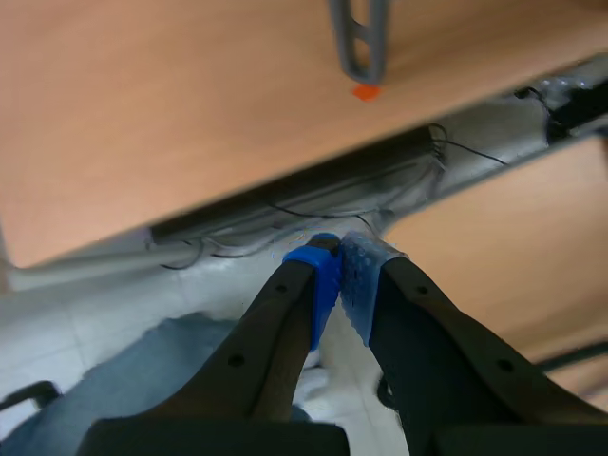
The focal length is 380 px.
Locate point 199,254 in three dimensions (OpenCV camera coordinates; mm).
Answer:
(-319, 57, 1103)

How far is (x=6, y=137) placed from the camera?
1.487 ft

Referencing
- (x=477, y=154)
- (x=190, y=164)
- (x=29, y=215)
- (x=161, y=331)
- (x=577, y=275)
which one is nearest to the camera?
(x=577, y=275)

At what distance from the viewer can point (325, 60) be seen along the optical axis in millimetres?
384

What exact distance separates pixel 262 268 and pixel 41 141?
0.68 metres

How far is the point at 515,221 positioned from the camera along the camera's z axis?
346mm

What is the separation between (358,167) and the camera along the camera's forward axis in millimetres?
535

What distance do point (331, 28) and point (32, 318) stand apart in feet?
4.40

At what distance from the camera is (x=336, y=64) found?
38.3 centimetres

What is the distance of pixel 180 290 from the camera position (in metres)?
1.12

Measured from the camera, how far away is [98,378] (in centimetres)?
66.5

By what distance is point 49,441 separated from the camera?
0.62 metres

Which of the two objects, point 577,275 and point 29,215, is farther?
point 29,215

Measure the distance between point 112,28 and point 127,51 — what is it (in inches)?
1.32

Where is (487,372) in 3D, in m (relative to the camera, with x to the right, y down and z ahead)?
(0.030, 0.023, 0.062)

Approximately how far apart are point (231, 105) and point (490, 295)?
327mm

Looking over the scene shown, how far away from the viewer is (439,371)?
7.4 cm

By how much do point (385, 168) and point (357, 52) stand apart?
0.21 metres

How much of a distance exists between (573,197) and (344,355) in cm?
82.0

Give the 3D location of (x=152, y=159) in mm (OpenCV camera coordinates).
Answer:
(-175, -86, 422)

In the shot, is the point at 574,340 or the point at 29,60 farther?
the point at 29,60

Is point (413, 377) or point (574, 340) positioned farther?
point (574, 340)

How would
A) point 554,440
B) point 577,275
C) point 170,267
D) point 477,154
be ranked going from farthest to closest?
point 170,267
point 477,154
point 577,275
point 554,440
